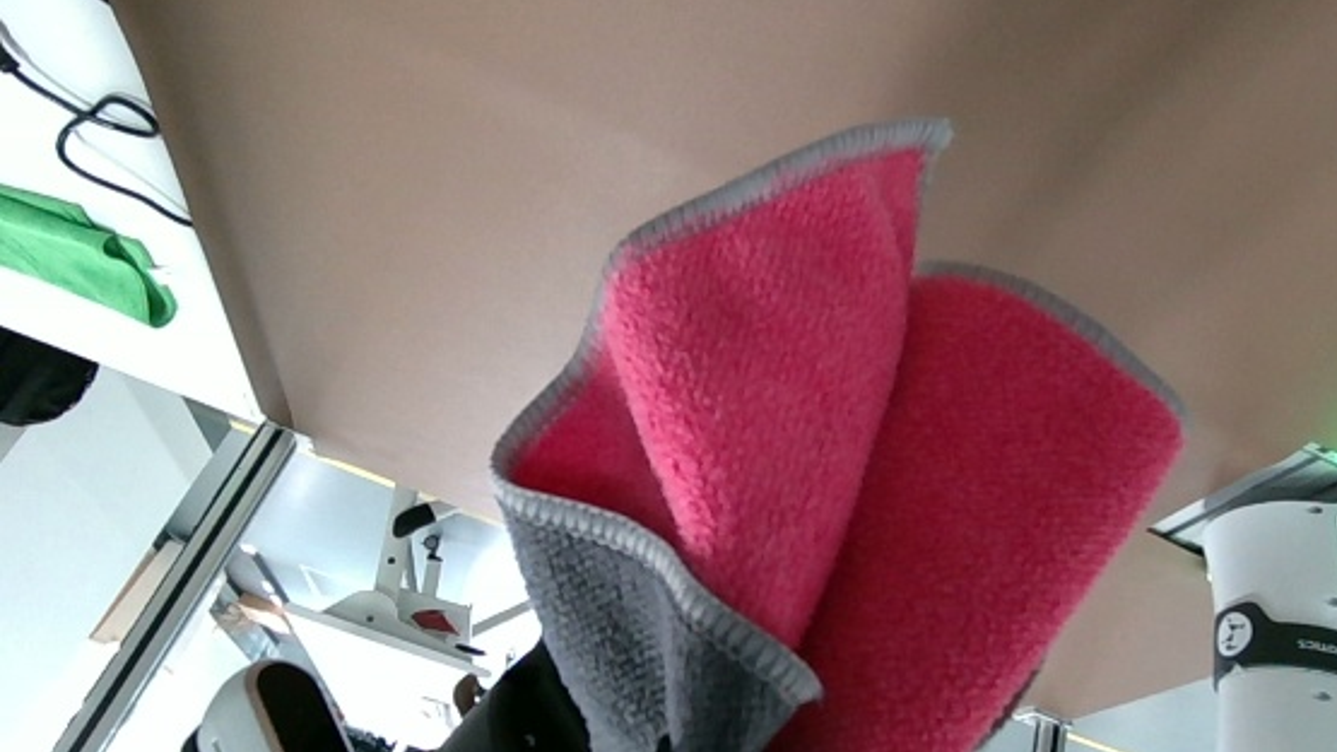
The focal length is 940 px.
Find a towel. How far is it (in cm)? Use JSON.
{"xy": [810, 471], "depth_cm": 16.3}
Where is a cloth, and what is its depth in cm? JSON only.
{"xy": [51, 242], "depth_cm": 93.8}
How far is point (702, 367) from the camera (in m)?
0.16
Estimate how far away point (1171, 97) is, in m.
0.50
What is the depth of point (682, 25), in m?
0.54
